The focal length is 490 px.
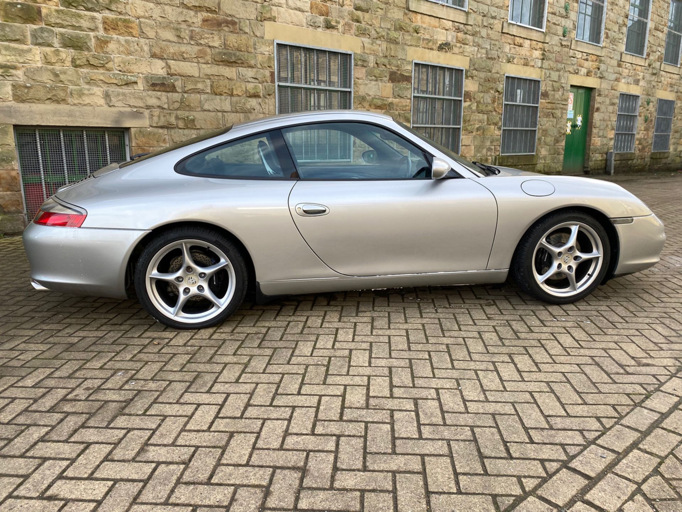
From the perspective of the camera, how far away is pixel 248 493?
1.87 metres

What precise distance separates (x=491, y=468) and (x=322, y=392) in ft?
3.08

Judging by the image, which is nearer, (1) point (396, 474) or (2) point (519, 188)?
(1) point (396, 474)

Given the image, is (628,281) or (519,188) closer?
(519,188)

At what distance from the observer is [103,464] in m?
2.04

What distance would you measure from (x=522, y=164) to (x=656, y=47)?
918 centimetres

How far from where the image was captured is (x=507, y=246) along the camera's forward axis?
3658mm

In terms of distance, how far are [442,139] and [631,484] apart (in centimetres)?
982

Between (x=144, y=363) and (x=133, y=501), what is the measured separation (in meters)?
1.23

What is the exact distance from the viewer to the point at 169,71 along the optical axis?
7.17 meters

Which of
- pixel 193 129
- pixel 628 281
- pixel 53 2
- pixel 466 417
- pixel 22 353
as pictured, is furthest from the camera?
pixel 193 129

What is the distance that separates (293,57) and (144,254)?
20.0 feet

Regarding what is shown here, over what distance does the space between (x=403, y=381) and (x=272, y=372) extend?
29.6 inches

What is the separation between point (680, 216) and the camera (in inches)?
330

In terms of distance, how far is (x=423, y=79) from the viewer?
1023cm

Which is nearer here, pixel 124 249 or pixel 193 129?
pixel 124 249

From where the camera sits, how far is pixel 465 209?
11.6 ft

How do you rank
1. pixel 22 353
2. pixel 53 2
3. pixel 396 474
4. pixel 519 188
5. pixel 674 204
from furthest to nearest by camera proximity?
pixel 674 204, pixel 53 2, pixel 519 188, pixel 22 353, pixel 396 474

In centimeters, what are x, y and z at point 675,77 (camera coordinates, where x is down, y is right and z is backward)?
(-693, 1300, -1898)

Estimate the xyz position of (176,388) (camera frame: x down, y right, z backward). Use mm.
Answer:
(720, -894, -2656)

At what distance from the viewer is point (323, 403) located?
2.49m

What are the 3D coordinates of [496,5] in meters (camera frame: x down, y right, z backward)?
(-5.86, 3.65, -11.45)

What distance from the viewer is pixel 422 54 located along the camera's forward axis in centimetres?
1008
